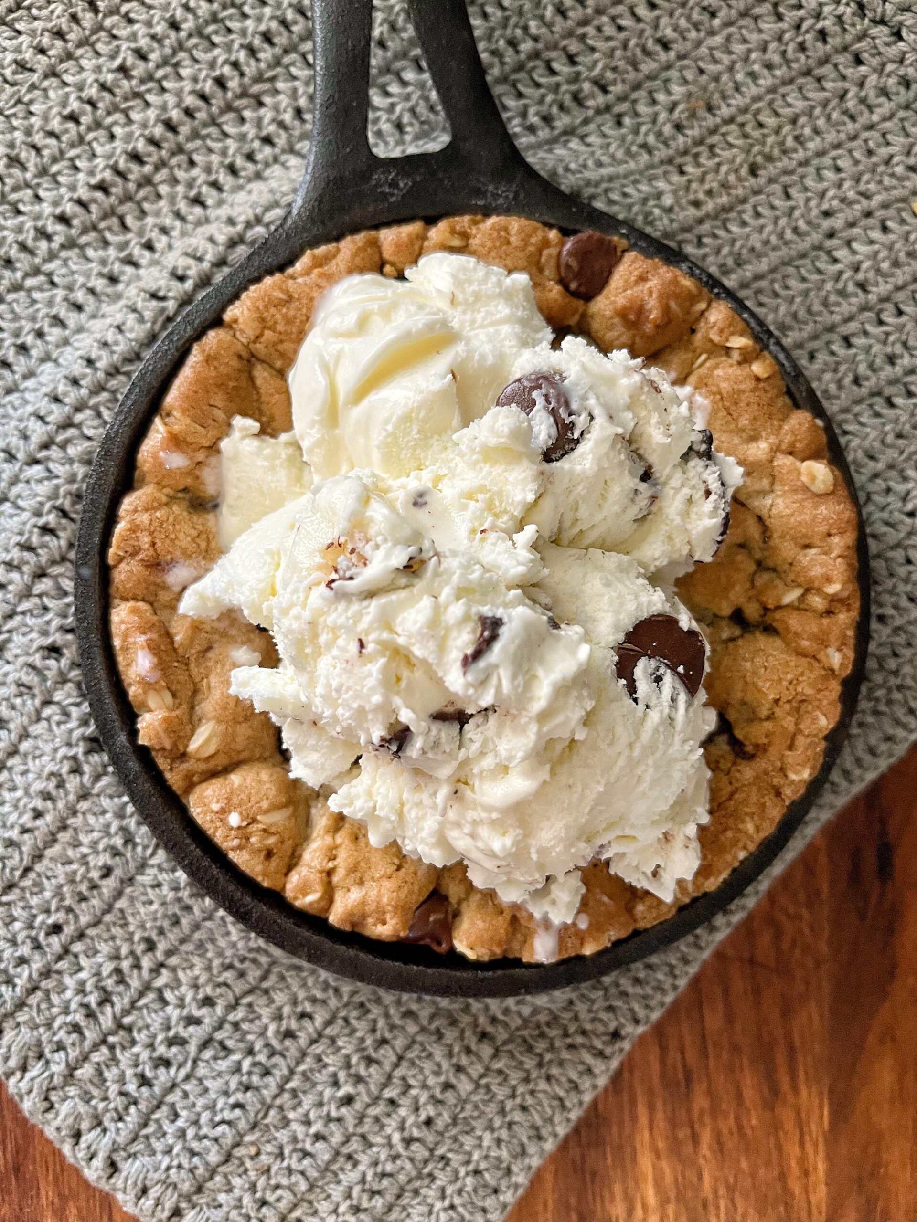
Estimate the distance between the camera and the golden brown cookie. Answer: 12.9 in
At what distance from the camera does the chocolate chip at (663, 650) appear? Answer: 11.7 in
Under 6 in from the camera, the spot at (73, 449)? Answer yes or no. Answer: No
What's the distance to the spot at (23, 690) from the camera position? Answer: 14.8 in
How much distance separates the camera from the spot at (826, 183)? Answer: 15.0 in
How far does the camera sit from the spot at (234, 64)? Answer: 15.2 in
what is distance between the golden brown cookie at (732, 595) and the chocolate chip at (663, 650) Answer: 1.5 in
